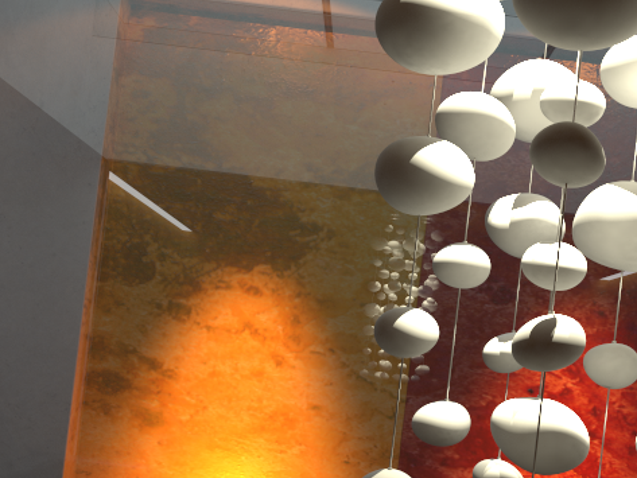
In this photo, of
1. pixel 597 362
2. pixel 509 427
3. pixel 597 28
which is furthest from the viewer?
pixel 597 362

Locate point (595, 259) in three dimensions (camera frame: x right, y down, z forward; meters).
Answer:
(0.37, 0.03, 1.59)

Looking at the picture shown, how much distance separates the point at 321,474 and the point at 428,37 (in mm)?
4769

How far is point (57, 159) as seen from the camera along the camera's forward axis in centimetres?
613

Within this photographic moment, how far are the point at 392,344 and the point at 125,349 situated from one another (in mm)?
4781

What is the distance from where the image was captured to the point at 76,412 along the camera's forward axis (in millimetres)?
6004

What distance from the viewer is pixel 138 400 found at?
5999mm

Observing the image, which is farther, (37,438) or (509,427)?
(37,438)

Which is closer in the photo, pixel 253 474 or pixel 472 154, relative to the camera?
pixel 472 154

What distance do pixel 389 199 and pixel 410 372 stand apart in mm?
4620

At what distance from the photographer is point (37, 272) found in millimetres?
6078

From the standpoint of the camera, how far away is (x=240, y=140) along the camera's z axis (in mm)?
6109

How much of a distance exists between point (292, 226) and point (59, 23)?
1560 millimetres

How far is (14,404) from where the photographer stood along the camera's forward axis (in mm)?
6020

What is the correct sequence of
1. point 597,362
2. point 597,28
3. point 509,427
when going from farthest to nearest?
1. point 597,362
2. point 509,427
3. point 597,28

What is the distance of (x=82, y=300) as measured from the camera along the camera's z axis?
6058 millimetres

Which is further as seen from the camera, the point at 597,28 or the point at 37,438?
the point at 37,438

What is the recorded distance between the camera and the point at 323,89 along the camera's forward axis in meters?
6.12

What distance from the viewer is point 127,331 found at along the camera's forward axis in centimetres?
604

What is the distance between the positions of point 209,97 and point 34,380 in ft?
5.49

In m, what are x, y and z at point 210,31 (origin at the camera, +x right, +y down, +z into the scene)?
(-0.54, -1.04, 6.17)

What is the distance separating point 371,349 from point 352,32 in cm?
160

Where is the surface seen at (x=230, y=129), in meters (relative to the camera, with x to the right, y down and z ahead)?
(-0.44, -0.55, 6.12)
